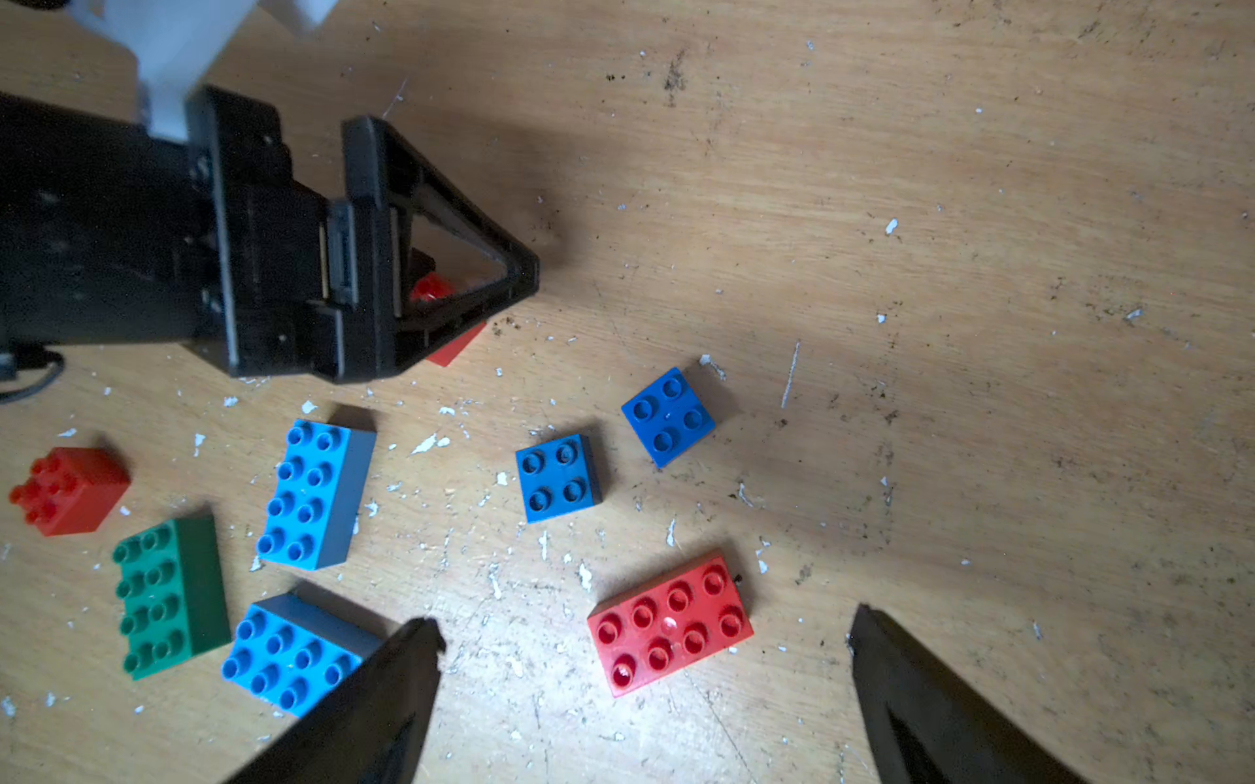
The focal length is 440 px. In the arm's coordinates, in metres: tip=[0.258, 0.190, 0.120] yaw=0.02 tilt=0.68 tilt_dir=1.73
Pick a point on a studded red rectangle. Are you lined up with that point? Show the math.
Studded red rectangle: pixel (673, 622)
Where the gripper would land if lowered straight down: (661, 561)
Error right in the image ≈ 0.006 m
Error up in the image ≈ -0.019 m
Image right, in the arm's axes = (cos(yaw), sin(yaw)) = (cos(0.02), sin(0.02)) = (1.000, 0.020)
Image up, in the arm's axes = (-sin(yaw), cos(yaw)) = (-0.020, 1.000)
Move = error right × image right + error up × image up = 0.006 × (1.000, 0.020) + (-0.019) × (-0.020, 1.000) = (0.006, -0.019) m
New position = tip + move = (0.258, 0.190) + (0.006, -0.019) = (0.264, 0.171) m
Length of the move = √(0.006² + (-0.019)²) = 0.01992 m
Lined up (within 0.02 m)? 0.01992 < 0.02, so yes
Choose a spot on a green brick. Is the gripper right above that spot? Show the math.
Green brick: pixel (172, 594)
Where the gripper would land if lowered straight down: (661, 561)
Error right in the image ≈ -0.235 m
Error up in the image ≈ -0.017 m
Image right, in the arm's axes = (cos(yaw), sin(yaw)) = (cos(0.02), sin(0.02)) = (1.000, 0.020)
Image up, in the arm's axes = (-sin(yaw), cos(yaw)) = (-0.020, 1.000)
Move = error right × image right + error up × image up = -0.235 × (1.000, 0.020) + (-0.017) × (-0.020, 1.000) = (-0.235, -0.022) m
New position = tip + move = (0.258, 0.190) + (-0.235, -0.022) = (0.023, 0.168) m
Length of the move = √((-0.235)² + (-0.022)²) = 0.236 m
Lined up (within 0.02 m)? 0.236 ≥ 0.02, so no
